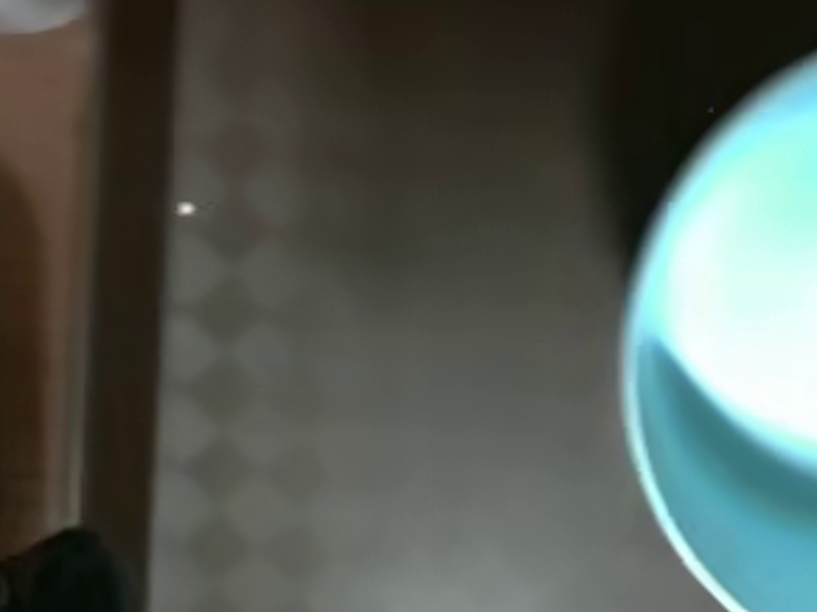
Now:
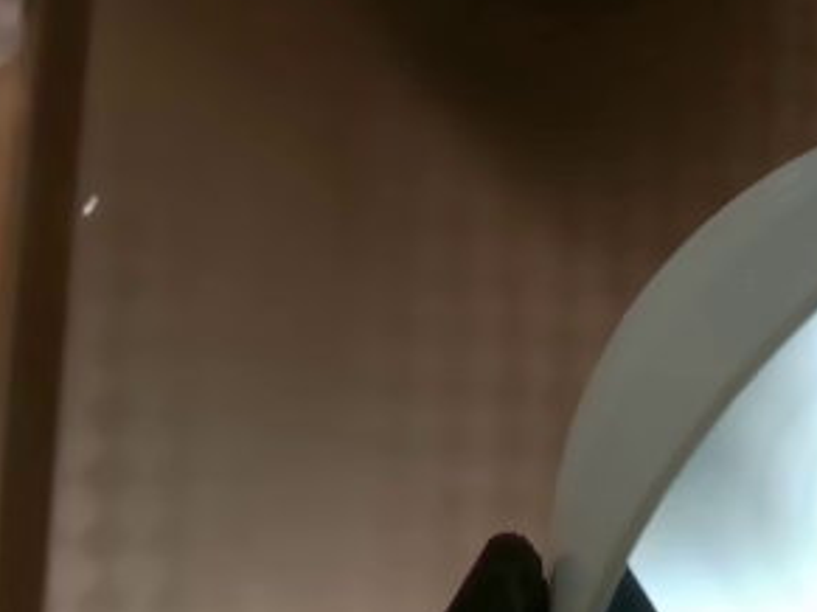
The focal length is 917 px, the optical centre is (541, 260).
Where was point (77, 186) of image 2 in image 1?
[171, 176]
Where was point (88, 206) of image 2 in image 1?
[186, 206]
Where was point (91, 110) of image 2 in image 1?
[183, 75]
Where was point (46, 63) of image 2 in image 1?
[122, 14]
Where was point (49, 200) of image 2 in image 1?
[133, 196]
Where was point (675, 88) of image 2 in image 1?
out of view
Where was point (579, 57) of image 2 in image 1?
out of view
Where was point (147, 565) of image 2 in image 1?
out of view
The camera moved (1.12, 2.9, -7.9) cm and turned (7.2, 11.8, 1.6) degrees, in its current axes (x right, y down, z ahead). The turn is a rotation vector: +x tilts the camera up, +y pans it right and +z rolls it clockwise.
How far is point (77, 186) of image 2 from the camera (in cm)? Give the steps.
Same point in image 1: (171, 176)
Lens distortion: small
Without the rotation = (171, 176) rotated by (-7.2, -11.8, -1.6) degrees = (-72, 303)
Disparity in x = -72 - 77 = -149 px
Pixels from centre = -72 - 541 = -613 px
Depth = (focal length × move right - pixels from centre × move ahead) / disparity = (917 × 1.12 - (-613) × (-7.9)) / (-149) = (1027.04 - 4842.7) / (-149) = -3815.66 / (-149) = 25.6 cm
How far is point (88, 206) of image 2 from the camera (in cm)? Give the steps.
Same point in image 1: (186, 206)
Lens distortion: small
Without the rotation = (186, 206) rotated by (-7.2, -11.8, -1.6) degrees = (-54, 336)
Disparity in x = -54 - 88 = -142 px
Pixels from centre = -54 - 541 = -595 px
Depth = (focal length × move right - pixels from centre × move ahead) / disparity = (917 × 1.12 - (-595) × (-7.9)) / (-142) = (1027.04 - 4700.5) / (-142) = -3673.46 / (-142) = 25.9 cm
